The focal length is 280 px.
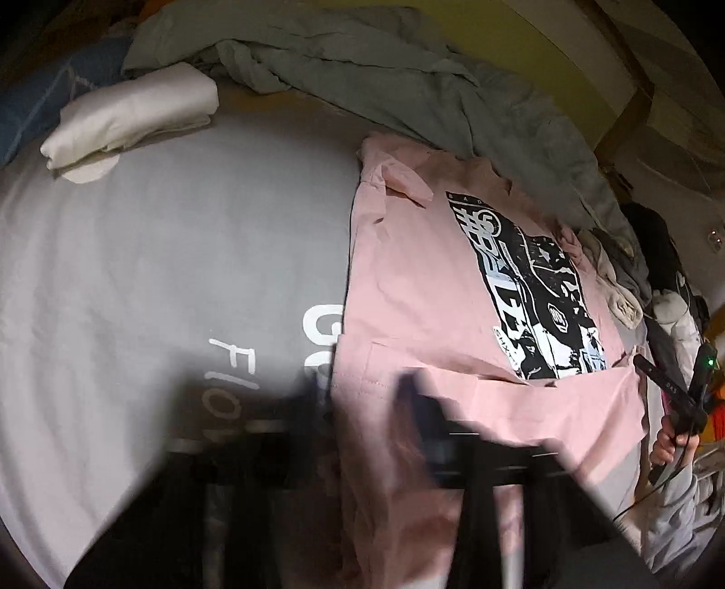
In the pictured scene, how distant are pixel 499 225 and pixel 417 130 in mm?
239

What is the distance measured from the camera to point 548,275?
29.6 cm

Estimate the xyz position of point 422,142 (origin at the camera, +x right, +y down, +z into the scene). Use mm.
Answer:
(109, -284, 425)

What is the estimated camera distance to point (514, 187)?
42.4 cm

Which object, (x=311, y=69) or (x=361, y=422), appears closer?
(x=361, y=422)

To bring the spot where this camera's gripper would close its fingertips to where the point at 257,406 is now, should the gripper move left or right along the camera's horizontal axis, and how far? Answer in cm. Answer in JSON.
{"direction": "left", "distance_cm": 4.2}

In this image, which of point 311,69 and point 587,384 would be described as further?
point 311,69

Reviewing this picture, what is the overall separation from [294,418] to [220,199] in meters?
0.14

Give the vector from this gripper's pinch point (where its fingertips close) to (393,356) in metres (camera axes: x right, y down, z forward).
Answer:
(0.017, -0.008, 0.010)

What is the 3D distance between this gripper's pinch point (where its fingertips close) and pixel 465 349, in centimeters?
7.5

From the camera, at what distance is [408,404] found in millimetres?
120

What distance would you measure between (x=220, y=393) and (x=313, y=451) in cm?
4.5

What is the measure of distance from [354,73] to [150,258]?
47.1 centimetres

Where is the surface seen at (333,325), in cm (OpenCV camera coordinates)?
(-1.4, 1.2, 14.1)

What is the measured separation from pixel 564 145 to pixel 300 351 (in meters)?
0.92

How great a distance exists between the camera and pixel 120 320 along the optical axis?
94mm

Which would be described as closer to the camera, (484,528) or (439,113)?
(484,528)

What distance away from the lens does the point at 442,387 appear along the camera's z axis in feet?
0.47

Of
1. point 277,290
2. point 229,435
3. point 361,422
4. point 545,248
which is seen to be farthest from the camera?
point 545,248

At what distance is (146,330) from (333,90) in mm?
458

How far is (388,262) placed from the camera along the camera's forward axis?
0.600 ft

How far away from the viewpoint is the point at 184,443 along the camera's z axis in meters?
0.08

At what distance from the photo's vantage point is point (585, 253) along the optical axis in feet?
1.45

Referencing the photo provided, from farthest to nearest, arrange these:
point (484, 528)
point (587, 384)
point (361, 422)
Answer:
point (587, 384)
point (361, 422)
point (484, 528)

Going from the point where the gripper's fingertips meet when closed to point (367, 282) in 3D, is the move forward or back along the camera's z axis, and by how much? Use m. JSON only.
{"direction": "forward", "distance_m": 0.035}

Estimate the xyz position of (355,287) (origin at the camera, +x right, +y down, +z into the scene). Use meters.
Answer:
(-0.003, -0.009, 0.160)

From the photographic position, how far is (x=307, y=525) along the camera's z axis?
0.272 feet
